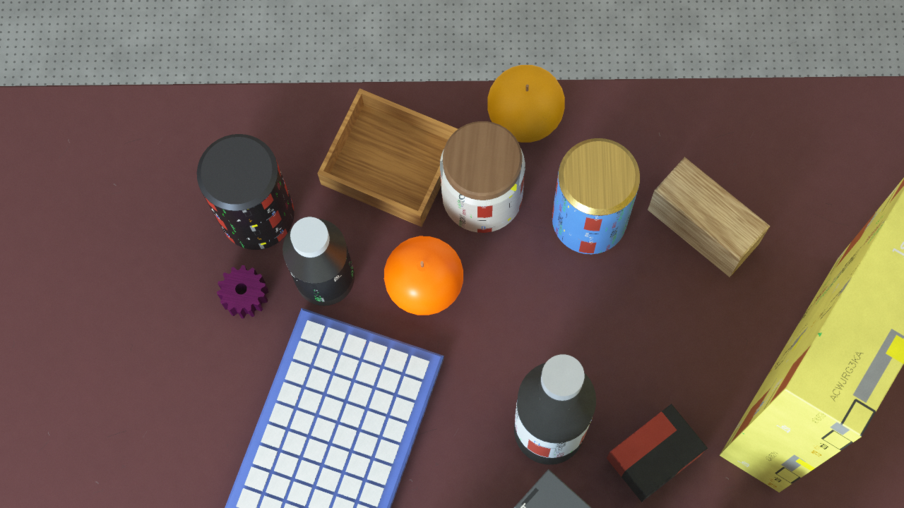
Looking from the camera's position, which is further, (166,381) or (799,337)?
(166,381)

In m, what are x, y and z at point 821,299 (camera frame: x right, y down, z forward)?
(0.292, 0.036, 1.212)

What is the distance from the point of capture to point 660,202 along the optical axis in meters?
1.316

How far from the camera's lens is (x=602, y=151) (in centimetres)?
124.4

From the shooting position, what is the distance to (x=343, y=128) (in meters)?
1.351

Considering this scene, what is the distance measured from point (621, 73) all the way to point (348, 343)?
3.865 ft

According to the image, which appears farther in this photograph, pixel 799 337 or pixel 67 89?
pixel 67 89

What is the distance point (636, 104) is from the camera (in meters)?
1.385

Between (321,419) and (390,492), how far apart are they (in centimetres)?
8.5

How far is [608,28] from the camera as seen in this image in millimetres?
2399

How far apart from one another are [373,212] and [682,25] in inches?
45.94

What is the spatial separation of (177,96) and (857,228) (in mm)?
618

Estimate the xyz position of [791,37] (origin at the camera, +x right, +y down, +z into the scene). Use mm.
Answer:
(528, -337, 2389)

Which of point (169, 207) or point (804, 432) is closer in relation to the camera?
point (804, 432)

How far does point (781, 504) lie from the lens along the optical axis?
1284 mm

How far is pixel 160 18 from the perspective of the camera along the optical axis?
7.933ft

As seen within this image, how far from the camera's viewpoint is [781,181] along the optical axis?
136.2 cm

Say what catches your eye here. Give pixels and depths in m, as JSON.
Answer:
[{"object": "tray", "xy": [387, 157], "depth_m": 1.372}, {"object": "gear", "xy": [237, 286], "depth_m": 1.326}]
